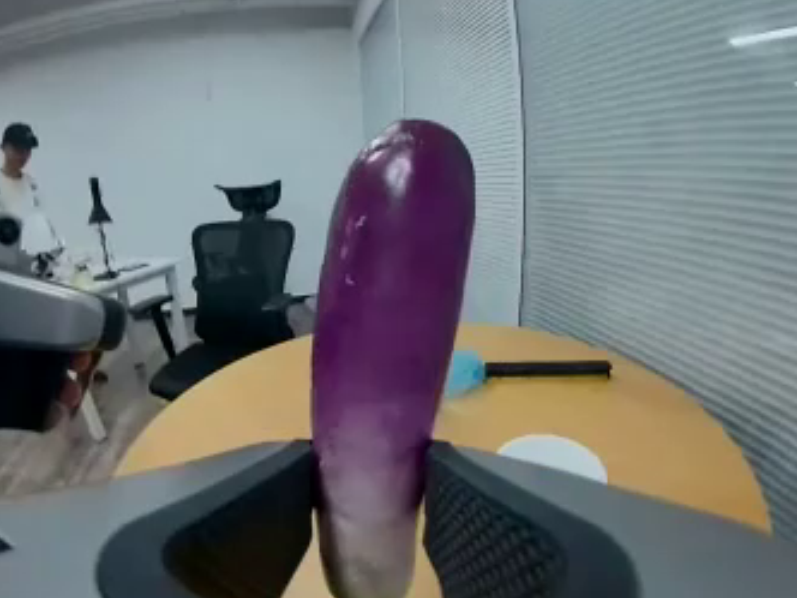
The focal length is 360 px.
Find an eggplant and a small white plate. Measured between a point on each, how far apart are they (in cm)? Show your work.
Eggplant: pixel (402, 229), depth ≈ 10.5 cm
Small white plate: pixel (550, 450), depth ≈ 46.6 cm
Offset across the image ≈ 36.6 cm
Depth offset = 46.6 - 10.5 = 36.1 cm
Total distance = sqrt(offset across the image^2 + depth offset^2) = sqrt(36.6^2 + 36.1^2) = 51.4 cm
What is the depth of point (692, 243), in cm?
56.0
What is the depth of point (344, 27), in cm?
295.7
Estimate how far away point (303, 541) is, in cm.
10.1
